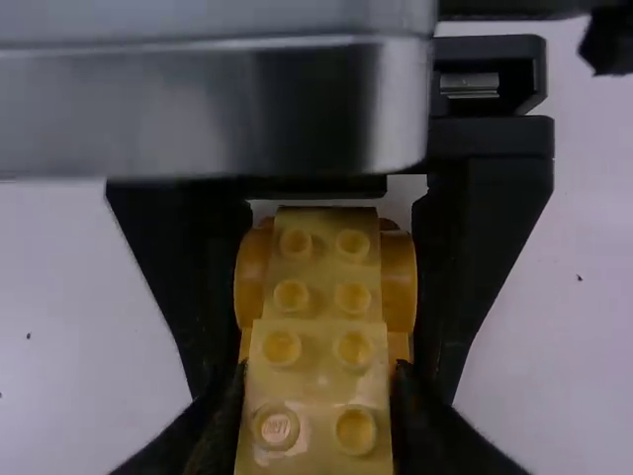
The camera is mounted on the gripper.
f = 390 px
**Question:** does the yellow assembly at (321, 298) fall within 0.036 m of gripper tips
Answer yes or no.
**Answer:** yes

